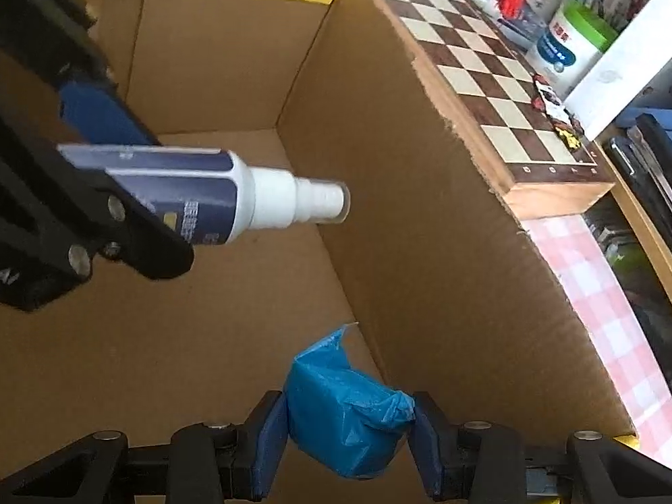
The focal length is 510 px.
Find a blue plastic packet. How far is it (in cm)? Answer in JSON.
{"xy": [346, 420], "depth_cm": 12.7}
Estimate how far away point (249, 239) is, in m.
0.252
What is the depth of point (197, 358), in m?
0.210
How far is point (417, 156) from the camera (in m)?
0.191
